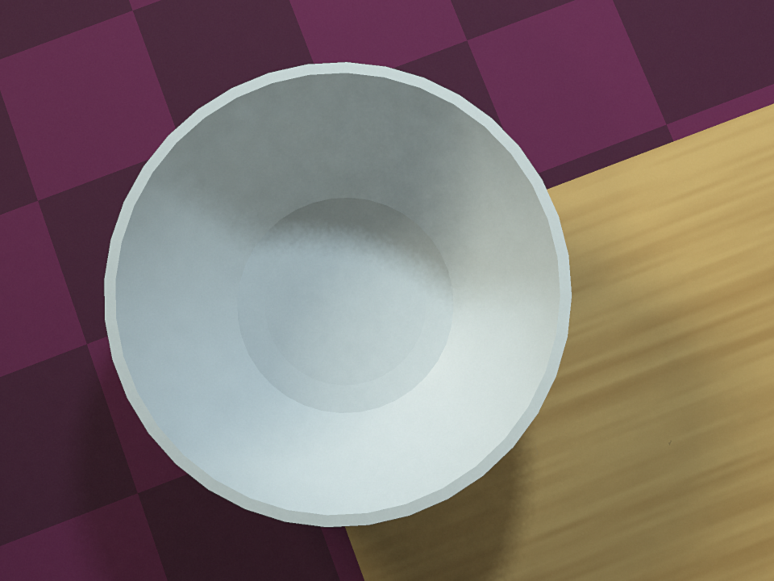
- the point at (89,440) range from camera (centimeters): 29.9
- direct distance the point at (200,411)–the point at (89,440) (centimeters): 4.7
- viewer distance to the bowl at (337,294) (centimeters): 29.9
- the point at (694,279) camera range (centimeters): 30.2
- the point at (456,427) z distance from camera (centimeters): 27.6
